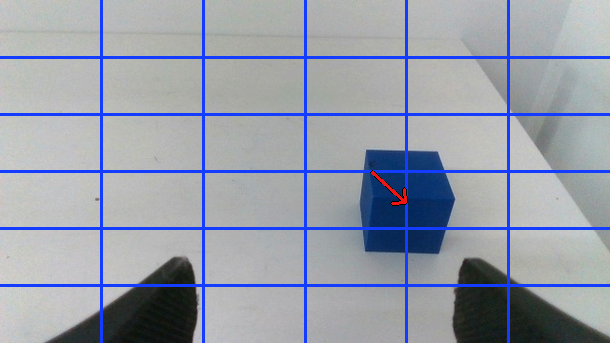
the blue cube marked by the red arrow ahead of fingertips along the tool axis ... 14.8 centimetres
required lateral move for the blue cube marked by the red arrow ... right
